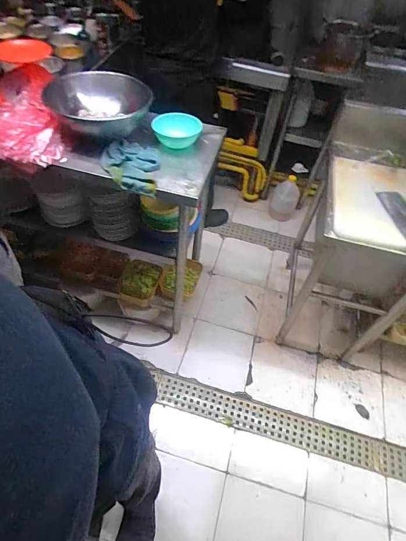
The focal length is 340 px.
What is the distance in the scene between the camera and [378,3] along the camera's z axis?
1775 mm

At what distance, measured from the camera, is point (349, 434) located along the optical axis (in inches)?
54.78

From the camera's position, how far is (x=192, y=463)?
4.234 feet

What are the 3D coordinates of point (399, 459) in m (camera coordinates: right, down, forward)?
(0.776, 0.744, 1.354)

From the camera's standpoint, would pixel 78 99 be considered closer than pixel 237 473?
Yes

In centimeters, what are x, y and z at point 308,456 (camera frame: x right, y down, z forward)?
(40.8, 72.0, 132.8)

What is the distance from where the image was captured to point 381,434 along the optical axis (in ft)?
4.61

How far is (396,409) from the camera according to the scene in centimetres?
147.3

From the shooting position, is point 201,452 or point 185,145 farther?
point 201,452

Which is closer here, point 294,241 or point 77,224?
point 77,224

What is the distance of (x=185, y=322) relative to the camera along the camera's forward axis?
1.64 metres

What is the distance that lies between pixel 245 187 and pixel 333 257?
3.700ft

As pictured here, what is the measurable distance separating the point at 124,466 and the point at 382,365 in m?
1.41

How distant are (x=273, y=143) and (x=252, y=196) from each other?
1.102 feet

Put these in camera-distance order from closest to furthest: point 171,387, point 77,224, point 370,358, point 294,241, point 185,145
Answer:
point 185,145 < point 77,224 < point 171,387 < point 370,358 < point 294,241

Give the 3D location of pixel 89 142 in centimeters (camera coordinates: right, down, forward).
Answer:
(-32.9, -37.2, 99.6)

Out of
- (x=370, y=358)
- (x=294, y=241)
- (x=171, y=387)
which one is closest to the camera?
(x=171, y=387)

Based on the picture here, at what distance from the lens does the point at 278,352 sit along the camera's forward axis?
158.7 centimetres

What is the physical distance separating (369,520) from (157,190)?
4.427 ft

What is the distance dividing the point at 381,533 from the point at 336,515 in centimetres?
15.6

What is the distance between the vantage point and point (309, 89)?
1670 mm

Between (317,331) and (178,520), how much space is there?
0.97 m

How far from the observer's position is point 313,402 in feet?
4.79
